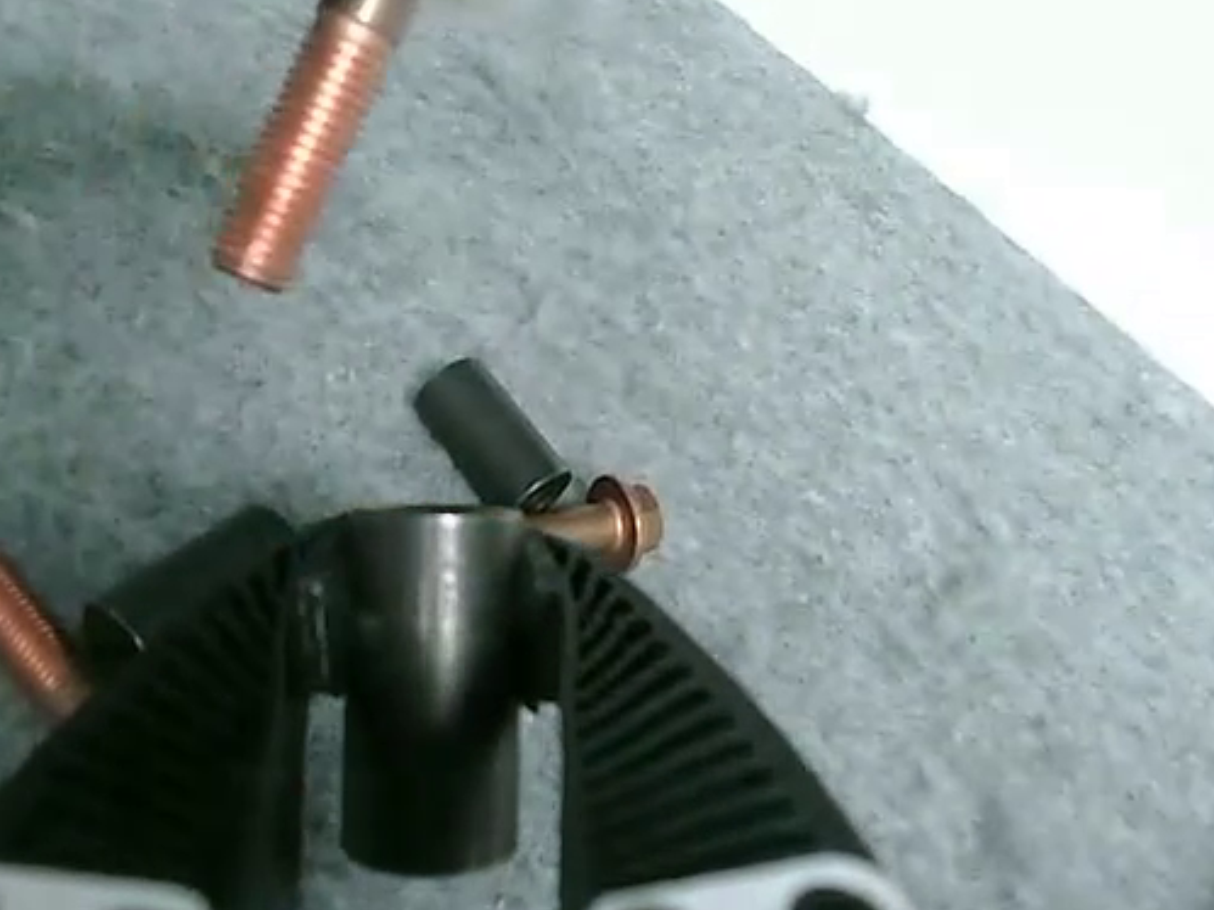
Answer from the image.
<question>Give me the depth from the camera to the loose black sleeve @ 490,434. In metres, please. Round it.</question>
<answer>roughly 0.23 m</answer>
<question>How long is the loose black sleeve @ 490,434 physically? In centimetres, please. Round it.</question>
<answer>roughly 4 cm</answer>
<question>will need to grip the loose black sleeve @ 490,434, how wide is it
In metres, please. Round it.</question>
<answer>roughly 0.02 m</answer>
